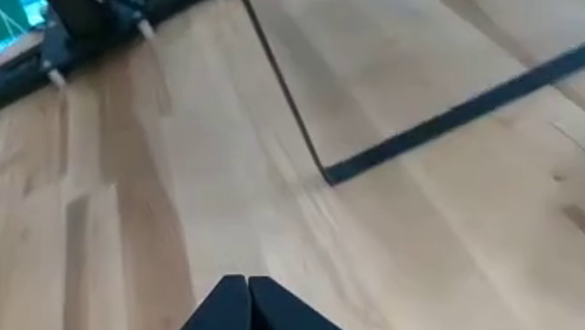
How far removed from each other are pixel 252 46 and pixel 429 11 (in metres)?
0.14

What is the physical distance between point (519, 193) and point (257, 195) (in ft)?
0.46

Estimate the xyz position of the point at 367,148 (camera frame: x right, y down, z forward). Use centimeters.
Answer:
(4.2, -0.9, 34.3)

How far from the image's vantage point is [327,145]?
356mm

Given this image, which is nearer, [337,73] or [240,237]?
[240,237]

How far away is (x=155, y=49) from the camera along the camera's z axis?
21.14 inches

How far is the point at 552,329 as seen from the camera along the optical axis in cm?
23.5

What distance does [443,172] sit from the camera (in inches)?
12.26

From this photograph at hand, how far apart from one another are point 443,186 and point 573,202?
5.7 cm

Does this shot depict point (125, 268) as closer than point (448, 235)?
No

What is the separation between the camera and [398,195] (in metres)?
0.31

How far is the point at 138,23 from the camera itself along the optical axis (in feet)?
1.82

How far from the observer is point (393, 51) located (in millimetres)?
402

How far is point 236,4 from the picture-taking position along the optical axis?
54.1 centimetres

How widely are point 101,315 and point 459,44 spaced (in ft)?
0.92

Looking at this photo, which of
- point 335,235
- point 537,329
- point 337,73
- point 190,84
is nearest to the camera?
point 537,329

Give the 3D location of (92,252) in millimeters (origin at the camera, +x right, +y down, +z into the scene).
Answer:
(-133, 58, 358)

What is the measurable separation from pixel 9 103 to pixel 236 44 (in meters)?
0.27

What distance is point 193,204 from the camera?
0.36m

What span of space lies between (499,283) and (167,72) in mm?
339

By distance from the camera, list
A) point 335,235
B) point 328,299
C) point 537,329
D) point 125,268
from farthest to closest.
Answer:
point 125,268 → point 335,235 → point 328,299 → point 537,329

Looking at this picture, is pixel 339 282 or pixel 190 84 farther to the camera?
pixel 190 84

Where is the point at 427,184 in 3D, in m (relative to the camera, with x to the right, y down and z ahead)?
(0.069, 0.011, 0.309)
